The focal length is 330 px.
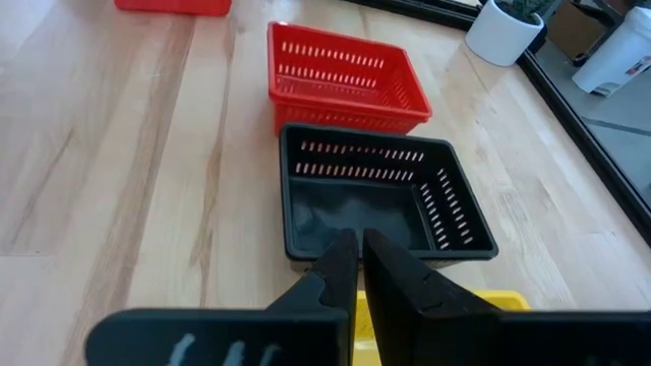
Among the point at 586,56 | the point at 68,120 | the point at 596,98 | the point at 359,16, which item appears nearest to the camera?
the point at 68,120

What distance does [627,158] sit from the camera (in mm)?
2259

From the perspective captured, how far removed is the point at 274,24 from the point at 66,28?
0.21m

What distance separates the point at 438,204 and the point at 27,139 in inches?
13.15

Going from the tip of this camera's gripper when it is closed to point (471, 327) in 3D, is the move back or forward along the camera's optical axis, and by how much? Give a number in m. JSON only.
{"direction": "back", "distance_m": 0.068}

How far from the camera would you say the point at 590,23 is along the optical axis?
9.611ft

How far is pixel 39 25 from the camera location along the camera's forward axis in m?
0.32

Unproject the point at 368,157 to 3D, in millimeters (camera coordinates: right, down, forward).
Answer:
(37, -24, 289)

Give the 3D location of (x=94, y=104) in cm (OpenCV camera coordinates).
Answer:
(-20.4, -7.1, 28.5)

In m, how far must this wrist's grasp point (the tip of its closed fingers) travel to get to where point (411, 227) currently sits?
0.20

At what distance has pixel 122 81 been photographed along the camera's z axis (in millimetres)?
309

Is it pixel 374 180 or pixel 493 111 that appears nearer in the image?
pixel 374 180

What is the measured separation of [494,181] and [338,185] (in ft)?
0.64

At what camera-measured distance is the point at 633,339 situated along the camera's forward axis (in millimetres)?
35

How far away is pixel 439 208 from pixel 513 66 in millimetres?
433

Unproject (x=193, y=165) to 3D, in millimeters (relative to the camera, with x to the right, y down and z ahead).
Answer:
(-112, -17, 276)

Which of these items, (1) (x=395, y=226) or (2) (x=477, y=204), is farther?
(1) (x=395, y=226)

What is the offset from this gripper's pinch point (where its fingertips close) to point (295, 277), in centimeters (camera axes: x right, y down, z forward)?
(-3.4, 5.0, 13.4)

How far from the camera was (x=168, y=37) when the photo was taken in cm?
36.6

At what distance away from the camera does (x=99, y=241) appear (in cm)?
22.0

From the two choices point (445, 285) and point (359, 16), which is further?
point (359, 16)

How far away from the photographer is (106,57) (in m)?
0.32

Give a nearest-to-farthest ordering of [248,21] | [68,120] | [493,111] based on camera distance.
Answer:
1. [68,120]
2. [248,21]
3. [493,111]

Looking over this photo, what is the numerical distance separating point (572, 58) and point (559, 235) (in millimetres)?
3653

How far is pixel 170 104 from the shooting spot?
309 millimetres

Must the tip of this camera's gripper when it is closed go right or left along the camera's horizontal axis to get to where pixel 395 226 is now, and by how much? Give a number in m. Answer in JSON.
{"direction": "right", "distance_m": 0.050}

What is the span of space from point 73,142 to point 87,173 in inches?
1.32
